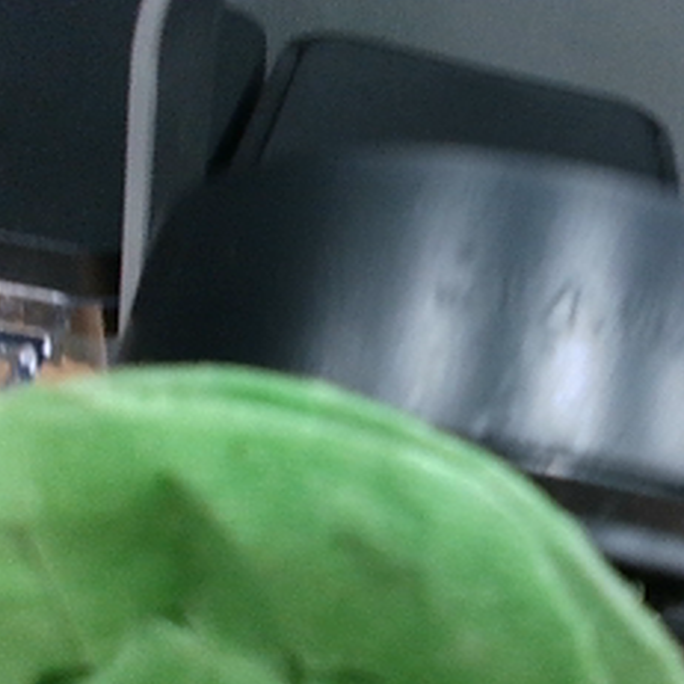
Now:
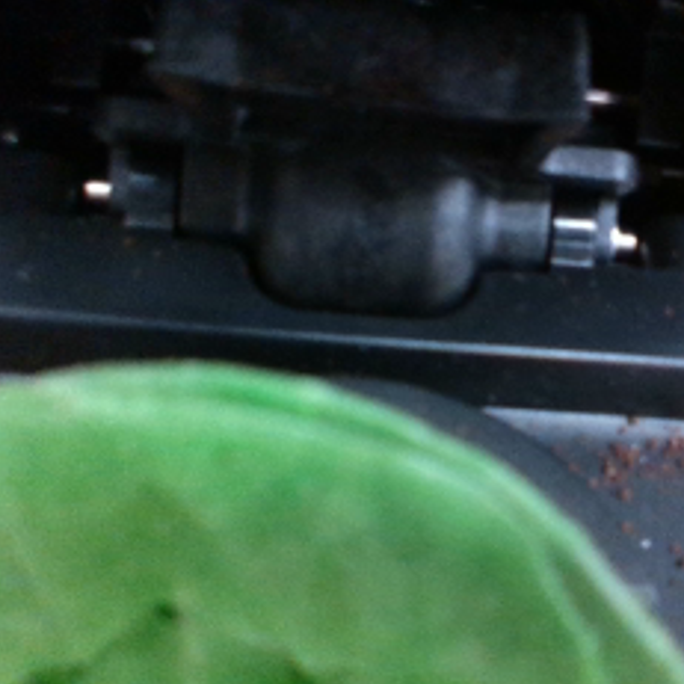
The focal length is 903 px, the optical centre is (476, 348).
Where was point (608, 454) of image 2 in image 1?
out of view
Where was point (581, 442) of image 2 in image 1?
out of view
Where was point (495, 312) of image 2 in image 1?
out of view
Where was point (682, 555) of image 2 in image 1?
out of view
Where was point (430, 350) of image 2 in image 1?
out of view
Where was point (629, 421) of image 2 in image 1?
out of view
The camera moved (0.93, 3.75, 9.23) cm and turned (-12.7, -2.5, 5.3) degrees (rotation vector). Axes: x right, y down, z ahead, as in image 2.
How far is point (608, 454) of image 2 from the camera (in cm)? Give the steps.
Match in image 1: out of view, so can't triangulate
Estimated depth ≈ 9.6 cm
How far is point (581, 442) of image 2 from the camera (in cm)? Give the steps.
Match in image 1: out of view, so can't triangulate
Estimated depth ≈ 9.6 cm
